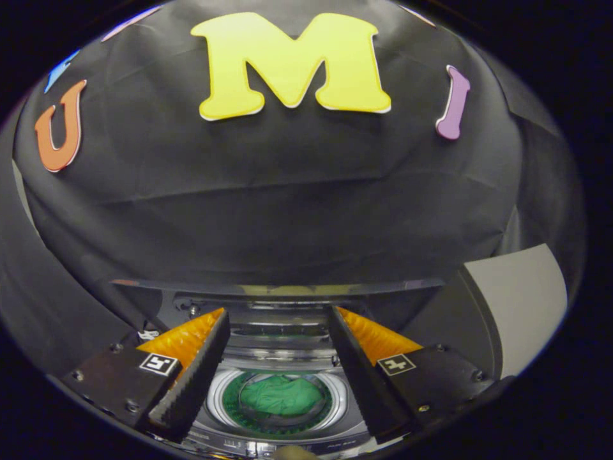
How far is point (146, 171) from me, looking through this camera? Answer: about 13.8 inches
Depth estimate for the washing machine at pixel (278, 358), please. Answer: about 12.2 inches
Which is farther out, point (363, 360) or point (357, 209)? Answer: point (357, 209)
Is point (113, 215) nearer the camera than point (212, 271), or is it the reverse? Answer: point (113, 215)
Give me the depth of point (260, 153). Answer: about 15.0 inches
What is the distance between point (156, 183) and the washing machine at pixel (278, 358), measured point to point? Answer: about 19.5 inches
